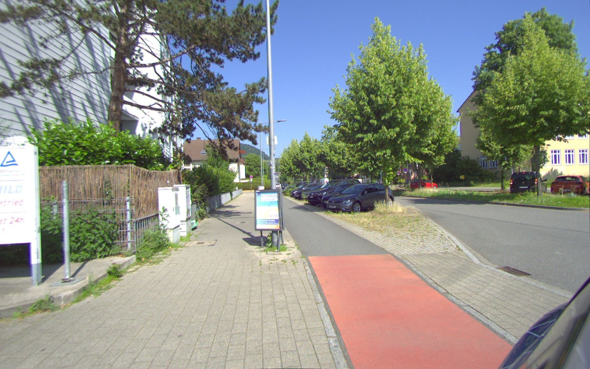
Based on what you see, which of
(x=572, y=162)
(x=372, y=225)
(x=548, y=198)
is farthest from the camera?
(x=572, y=162)

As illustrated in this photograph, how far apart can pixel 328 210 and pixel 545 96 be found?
11.5 metres

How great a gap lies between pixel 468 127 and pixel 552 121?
1666 inches

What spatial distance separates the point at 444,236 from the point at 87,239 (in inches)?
319

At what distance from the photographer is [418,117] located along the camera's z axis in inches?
513

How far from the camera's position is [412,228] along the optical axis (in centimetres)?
948

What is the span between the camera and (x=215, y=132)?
562 inches

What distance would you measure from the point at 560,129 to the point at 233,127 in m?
15.0

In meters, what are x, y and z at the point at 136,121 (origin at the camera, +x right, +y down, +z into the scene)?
(-10.81, -4.04, 21.34)

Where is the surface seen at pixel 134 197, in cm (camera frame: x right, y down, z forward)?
(-318, 32, 619)

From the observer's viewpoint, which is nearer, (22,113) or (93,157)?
(93,157)

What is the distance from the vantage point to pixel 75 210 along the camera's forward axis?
5902 mm

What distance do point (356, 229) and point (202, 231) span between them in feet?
16.0

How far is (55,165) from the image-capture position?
233 inches

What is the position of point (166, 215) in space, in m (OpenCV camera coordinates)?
(-3.01, 0.79, 7.38)

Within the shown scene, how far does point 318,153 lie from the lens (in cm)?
2429

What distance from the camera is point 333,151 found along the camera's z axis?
2407cm

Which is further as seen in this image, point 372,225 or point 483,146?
point 483,146

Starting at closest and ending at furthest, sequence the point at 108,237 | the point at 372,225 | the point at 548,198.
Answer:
the point at 108,237
the point at 372,225
the point at 548,198

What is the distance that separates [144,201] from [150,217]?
1.43 ft

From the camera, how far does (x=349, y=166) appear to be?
152ft

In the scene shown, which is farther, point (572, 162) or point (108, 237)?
point (572, 162)

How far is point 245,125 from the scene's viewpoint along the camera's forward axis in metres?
12.3
